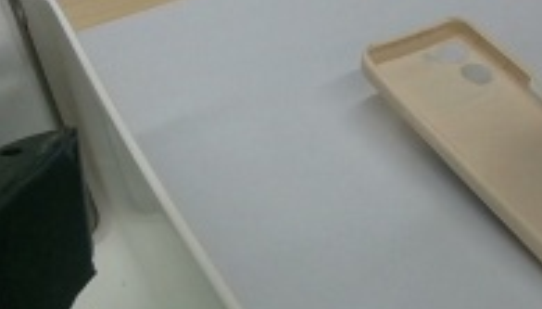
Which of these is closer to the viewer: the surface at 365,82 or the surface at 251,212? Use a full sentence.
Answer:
Between the surface at 365,82 and the surface at 251,212, the one that comes first in depth is the surface at 251,212.
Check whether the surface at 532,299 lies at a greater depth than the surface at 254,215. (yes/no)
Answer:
No
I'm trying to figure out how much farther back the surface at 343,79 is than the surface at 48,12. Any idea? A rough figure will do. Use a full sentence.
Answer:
The depth gap between the surface at 48,12 and the farther surface at 343,79 is 0.12 m.
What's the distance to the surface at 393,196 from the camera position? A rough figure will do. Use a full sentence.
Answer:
The surface at 393,196 lies at roughly 0.30 m from the camera.
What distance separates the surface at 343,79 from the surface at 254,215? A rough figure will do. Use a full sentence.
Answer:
Between the surface at 343,79 and the surface at 254,215, the distance is 0.12 m.
